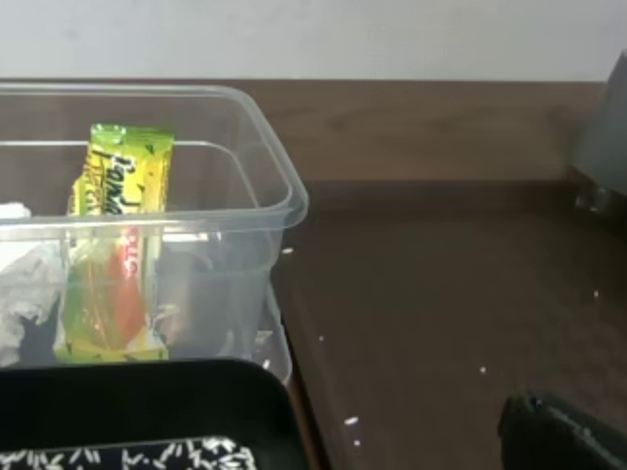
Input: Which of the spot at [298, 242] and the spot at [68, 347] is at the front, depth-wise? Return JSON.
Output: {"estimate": "spot at [68, 347]"}
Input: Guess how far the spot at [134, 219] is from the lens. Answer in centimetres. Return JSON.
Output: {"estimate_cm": 22.9}
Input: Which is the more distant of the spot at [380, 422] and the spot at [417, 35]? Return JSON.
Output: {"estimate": "spot at [417, 35]"}
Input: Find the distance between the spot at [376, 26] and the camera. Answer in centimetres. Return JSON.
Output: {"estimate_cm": 61.9}
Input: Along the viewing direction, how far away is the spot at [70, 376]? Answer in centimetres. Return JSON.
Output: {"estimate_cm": 24.3}
